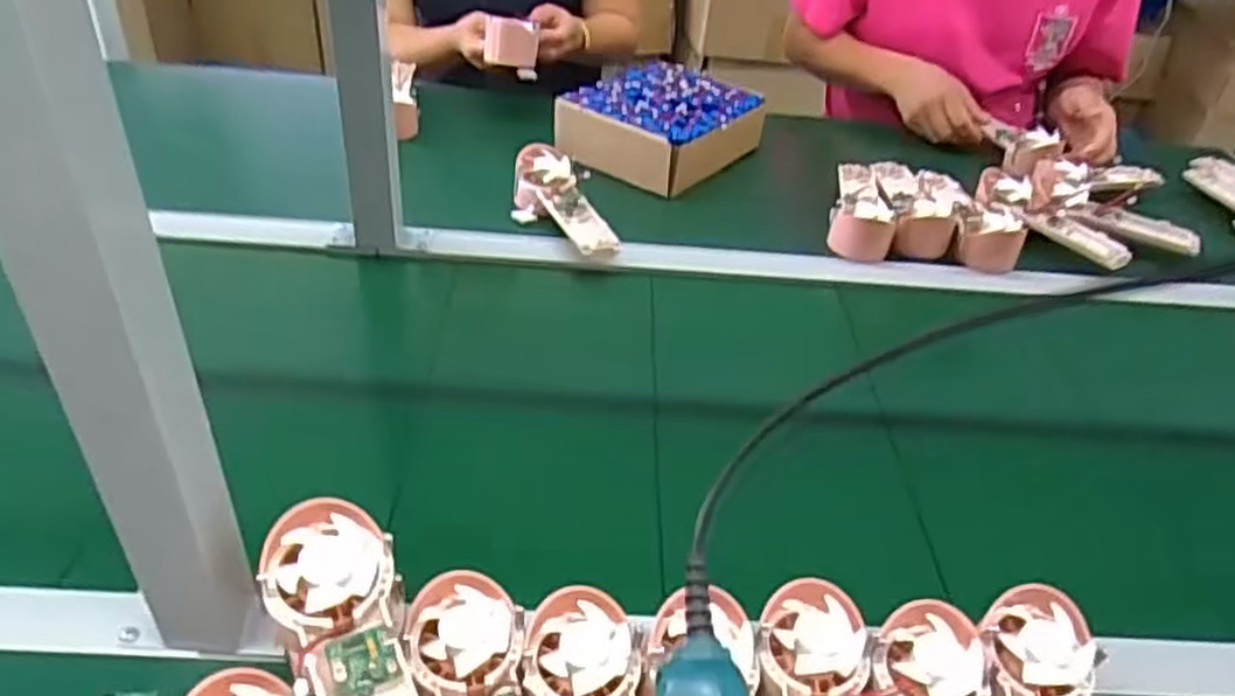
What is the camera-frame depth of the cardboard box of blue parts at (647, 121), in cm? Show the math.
Opposite edges: (570, 92), (742, 157)
Physical size parallel to the image plane ≈ 22.4 cm
Size in pixels = sqrt((742 - 570)^2 + (157 - 92)^2) = 184 px
Focal length ≈ 860 px
Distance from the camera = focal length * physical size / size in pixels = 860 * 22.4 / 184 = 104.7 cm
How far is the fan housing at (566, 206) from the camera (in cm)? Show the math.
Opposite edges: (514, 188), (620, 242)
Physical size parallel to the image plane ≈ 12.3 cm
Size in pixels = sqrt((620 - 514)^2 + (242 - 188)^2) = 119 px
Distance from the camera = focal length * physical size / size in pixels = 860 * 12.3 / 119 = 88.9 cm
